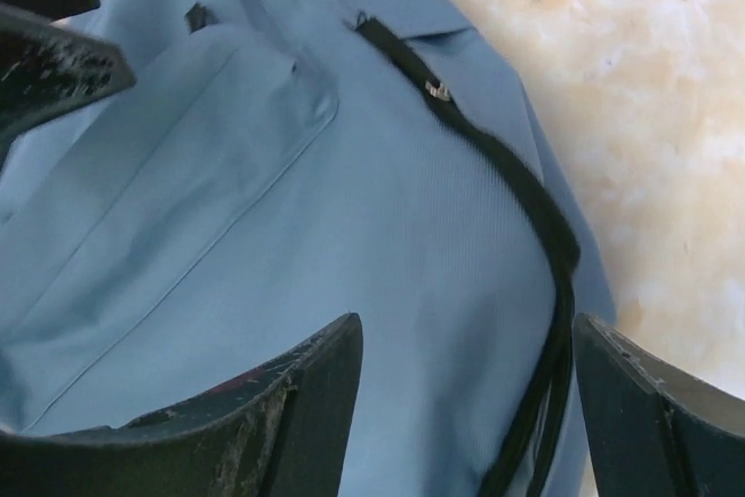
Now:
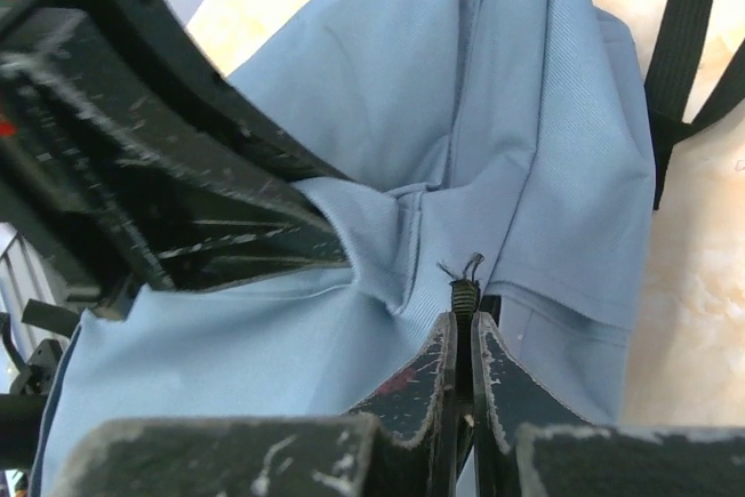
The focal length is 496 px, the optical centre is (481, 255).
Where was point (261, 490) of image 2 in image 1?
on the gripper
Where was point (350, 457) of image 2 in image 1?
on the gripper
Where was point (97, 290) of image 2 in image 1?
moved
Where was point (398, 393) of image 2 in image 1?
on the gripper
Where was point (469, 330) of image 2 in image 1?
on the gripper
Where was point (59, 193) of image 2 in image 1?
out of view
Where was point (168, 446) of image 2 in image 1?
on the gripper
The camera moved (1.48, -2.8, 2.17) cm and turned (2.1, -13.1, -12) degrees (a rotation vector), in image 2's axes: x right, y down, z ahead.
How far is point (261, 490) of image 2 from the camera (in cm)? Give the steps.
In image 1: it moves with the camera, so can't triangulate
Estimated depth ≈ 3.1 cm
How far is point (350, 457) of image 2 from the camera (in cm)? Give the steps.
In image 1: it moves with the camera, so can't triangulate
Estimated depth ≈ 3.2 cm
